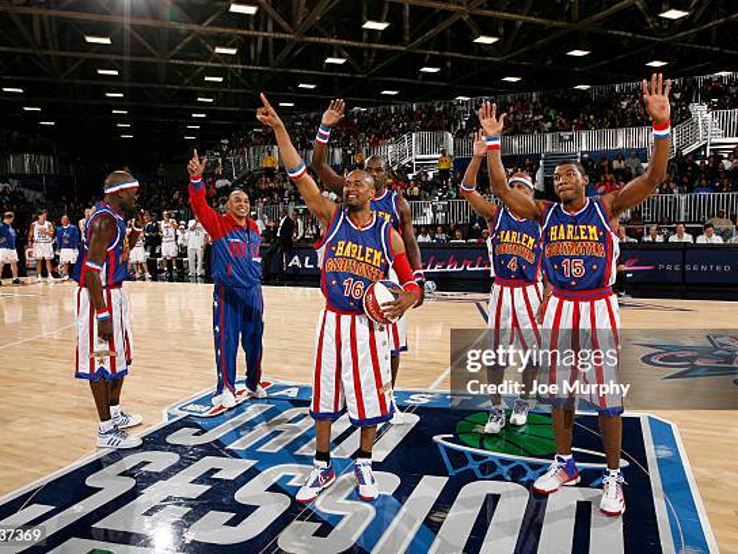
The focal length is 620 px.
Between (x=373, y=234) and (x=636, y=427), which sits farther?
(x=636, y=427)

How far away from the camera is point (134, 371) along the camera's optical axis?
6818 mm

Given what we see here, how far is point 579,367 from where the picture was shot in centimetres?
356

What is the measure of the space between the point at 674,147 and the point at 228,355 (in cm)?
2091

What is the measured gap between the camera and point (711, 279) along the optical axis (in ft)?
44.9

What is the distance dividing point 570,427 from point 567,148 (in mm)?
20053

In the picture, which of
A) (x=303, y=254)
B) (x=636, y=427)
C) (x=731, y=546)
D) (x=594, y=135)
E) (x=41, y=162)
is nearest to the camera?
(x=731, y=546)

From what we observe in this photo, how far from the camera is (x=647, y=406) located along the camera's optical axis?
533 cm

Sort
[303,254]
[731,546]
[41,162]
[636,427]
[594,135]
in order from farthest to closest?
1. [41,162]
2. [594,135]
3. [303,254]
4. [636,427]
5. [731,546]

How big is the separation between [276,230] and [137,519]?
14766 mm

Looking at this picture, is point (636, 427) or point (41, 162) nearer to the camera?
point (636, 427)

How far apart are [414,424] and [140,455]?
2052 mm

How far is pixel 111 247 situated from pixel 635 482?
3901 mm

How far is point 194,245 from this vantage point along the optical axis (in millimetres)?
17901

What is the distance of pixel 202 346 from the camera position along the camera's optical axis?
26.6 feet

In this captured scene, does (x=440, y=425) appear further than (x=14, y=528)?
Yes

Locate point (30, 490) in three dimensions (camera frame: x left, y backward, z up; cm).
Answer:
(207, -378, -131)

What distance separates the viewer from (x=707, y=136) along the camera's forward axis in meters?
20.7

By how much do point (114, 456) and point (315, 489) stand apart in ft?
5.27

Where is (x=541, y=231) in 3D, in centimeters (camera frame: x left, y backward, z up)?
(-105, -374, 28)

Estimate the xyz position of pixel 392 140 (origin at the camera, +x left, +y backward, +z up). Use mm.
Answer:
(-999, -25819, 5717)

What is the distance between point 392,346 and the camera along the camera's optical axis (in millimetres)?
4967

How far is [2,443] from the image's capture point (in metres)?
4.68
